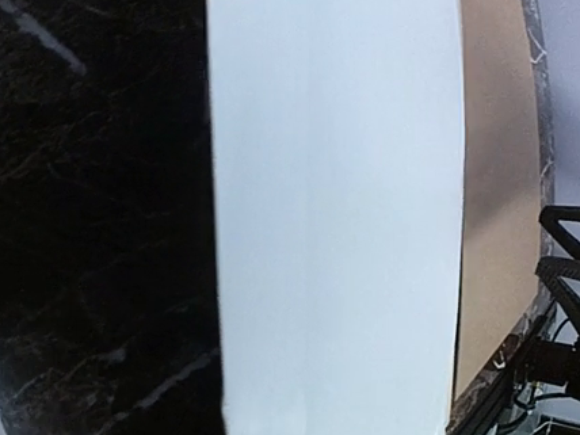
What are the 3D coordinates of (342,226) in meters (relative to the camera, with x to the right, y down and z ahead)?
(0.027, 0.005, 0.240)

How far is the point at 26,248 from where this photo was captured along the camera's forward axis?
0.427 ft

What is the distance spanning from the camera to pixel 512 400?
572mm

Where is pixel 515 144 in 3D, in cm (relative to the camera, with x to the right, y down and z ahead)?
(25.7, -8.3, 48.4)

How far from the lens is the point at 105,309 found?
0.152 metres

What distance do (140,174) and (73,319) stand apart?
5.7cm

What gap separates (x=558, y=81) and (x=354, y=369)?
688 mm

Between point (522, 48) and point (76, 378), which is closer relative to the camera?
point (76, 378)

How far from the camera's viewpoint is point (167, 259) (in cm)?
17.0

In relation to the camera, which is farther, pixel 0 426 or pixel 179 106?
pixel 179 106

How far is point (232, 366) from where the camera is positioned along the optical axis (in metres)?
0.189

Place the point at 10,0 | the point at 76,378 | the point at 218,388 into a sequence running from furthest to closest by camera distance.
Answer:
the point at 218,388, the point at 76,378, the point at 10,0

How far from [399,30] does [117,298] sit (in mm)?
238

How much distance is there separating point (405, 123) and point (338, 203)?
8.9 centimetres

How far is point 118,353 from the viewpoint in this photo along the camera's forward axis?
15.6 cm

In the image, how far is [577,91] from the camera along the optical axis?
0.676 metres

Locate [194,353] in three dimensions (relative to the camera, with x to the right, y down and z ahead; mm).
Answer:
(-38, 55, 181)

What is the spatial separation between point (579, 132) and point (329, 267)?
0.679 m

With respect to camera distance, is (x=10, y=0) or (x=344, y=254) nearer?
(x=10, y=0)

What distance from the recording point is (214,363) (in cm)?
18.9

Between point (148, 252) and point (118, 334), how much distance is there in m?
0.032

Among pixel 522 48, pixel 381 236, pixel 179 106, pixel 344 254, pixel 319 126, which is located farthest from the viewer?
pixel 522 48

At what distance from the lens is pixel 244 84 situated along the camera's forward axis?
18.6cm
